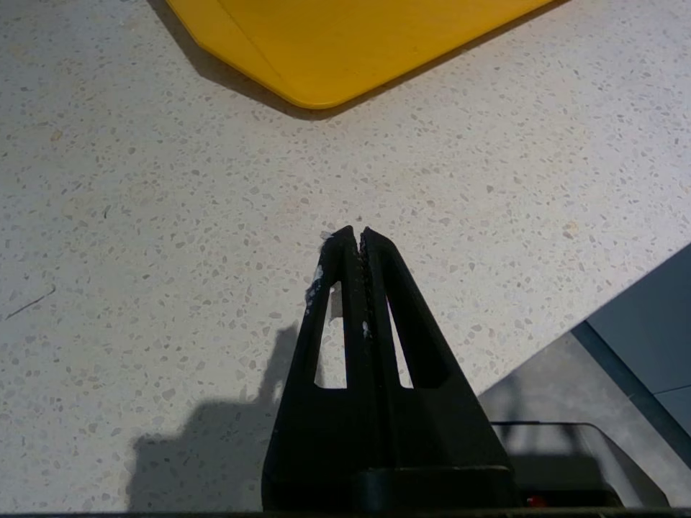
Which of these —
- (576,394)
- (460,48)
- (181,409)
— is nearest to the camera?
(181,409)

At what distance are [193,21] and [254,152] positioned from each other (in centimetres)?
9.6

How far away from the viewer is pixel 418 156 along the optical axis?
266 millimetres

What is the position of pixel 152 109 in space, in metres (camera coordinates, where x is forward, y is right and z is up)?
(0.267, -0.112, 0.086)

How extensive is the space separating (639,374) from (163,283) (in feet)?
3.449

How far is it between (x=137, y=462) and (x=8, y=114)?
0.210 metres

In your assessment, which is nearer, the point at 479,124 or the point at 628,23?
the point at 479,124

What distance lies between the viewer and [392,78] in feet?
0.907

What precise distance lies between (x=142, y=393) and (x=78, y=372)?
0.106ft

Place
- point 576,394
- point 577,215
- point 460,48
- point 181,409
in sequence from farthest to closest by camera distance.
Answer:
point 576,394 > point 460,48 > point 577,215 > point 181,409

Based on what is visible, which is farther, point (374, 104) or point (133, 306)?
point (374, 104)

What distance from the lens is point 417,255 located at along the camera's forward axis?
0.793 ft

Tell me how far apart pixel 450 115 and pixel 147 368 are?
214mm

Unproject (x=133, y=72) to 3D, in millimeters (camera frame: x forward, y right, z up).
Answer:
(277, -127, 112)

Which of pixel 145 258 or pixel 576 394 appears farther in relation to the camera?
pixel 576 394

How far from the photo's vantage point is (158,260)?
23.1 centimetres

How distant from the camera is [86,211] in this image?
9.39 inches

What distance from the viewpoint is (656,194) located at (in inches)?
10.50

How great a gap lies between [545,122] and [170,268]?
0.742 feet

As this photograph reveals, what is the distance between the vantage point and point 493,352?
22.5 centimetres

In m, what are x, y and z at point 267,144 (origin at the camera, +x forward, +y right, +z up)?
(0.263, -0.044, 0.064)

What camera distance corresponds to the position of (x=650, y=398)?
1019mm

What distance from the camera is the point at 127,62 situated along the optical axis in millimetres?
279
